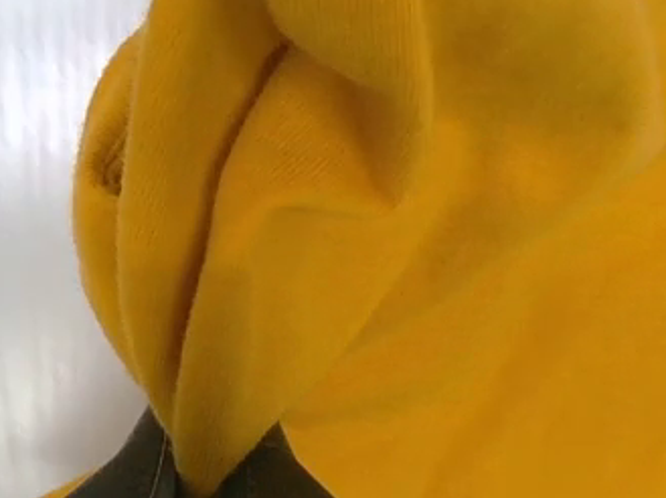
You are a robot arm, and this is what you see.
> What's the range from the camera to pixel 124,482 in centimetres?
The scene depth at pixel 124,482 is 9.4 centimeters.
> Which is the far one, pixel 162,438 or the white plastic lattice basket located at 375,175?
I can't find the white plastic lattice basket in this picture.
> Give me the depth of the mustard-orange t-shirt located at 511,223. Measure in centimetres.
The mustard-orange t-shirt located at 511,223 appears at a camera distance of 16.3 centimeters.
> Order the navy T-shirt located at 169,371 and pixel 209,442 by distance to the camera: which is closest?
I can't spot any navy T-shirt.
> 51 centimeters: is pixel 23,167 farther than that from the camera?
nope
